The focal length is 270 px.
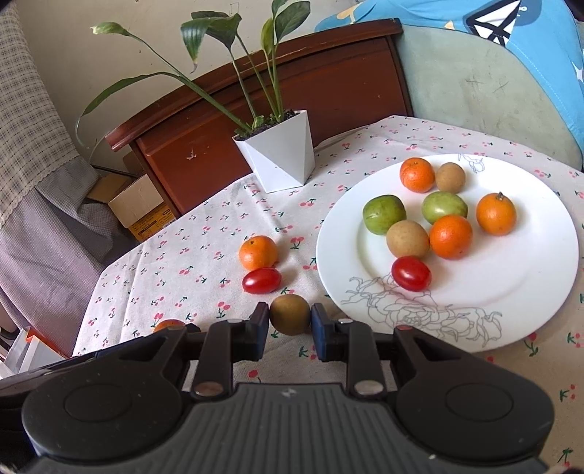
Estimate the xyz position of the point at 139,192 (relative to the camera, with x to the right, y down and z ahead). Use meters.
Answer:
(-0.296, -0.104, 0.478)

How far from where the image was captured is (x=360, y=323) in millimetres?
94

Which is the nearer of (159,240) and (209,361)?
(209,361)

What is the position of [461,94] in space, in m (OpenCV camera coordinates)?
(0.258, -0.225, 0.299)

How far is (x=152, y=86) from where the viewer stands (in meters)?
0.599

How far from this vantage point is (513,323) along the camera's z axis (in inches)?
3.88

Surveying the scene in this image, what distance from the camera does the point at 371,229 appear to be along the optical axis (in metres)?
0.195

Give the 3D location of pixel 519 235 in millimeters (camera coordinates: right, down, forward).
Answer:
(163, -7, 140)

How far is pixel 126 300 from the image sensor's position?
0.917 ft

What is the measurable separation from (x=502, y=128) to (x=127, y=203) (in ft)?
2.162

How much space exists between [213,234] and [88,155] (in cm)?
64.8

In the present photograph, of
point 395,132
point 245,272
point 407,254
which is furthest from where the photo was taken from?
point 395,132

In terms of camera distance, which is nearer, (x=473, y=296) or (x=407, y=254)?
(x=473, y=296)

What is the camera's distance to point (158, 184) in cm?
37.6

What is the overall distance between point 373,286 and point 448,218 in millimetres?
65

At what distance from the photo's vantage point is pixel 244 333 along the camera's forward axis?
99 millimetres

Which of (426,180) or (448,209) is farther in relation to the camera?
(426,180)

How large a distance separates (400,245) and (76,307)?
1.939ft

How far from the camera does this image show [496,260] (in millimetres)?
139

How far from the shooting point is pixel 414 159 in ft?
0.690

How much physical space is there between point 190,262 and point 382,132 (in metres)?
0.329

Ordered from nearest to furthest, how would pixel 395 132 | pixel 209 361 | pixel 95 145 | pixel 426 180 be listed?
1. pixel 209 361
2. pixel 426 180
3. pixel 395 132
4. pixel 95 145

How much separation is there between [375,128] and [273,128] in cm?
19.8
